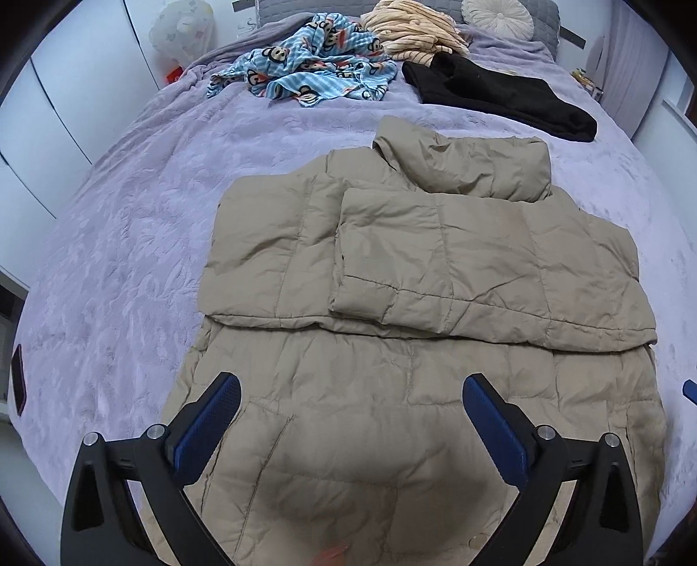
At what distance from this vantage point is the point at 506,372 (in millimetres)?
195

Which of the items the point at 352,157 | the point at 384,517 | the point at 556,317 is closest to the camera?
the point at 384,517

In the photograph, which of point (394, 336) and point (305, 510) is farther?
point (394, 336)

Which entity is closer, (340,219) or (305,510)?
(305,510)

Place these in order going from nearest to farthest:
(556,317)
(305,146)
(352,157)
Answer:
(556,317)
(352,157)
(305,146)

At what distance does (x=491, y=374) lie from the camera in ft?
0.642

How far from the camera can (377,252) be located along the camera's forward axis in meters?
0.229

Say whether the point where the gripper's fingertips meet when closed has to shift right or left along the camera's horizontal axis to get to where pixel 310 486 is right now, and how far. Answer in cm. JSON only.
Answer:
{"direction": "left", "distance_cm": 2.8}

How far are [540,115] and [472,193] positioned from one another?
1.374ft

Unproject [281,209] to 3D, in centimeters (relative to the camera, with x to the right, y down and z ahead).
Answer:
(-6.8, -8.5, 24.9)

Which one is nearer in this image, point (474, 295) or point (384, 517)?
point (384, 517)

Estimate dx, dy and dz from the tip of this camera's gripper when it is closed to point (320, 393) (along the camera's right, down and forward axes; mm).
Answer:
(-22, 38, 63)

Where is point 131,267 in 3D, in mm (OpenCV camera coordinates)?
(-308, -41, 285)

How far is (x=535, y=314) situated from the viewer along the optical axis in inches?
7.74

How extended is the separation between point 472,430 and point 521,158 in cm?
30.7

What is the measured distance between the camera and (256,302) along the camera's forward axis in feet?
0.720

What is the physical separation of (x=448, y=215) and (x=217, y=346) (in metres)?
0.249

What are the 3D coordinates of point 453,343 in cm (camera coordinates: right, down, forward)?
(8.6, 3.9, 21.2)

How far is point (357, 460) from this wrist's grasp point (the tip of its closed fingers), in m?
0.083

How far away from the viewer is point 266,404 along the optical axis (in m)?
0.190

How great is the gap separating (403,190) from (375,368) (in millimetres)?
186

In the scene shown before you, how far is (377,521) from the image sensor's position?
138mm

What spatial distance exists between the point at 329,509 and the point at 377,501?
3.4 cm

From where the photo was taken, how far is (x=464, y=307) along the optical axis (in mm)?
206

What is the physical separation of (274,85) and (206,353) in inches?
19.23

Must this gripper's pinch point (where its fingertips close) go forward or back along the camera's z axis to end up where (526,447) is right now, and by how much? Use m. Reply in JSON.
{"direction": "back", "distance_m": 0.074}

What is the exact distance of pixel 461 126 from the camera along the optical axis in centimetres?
36.8
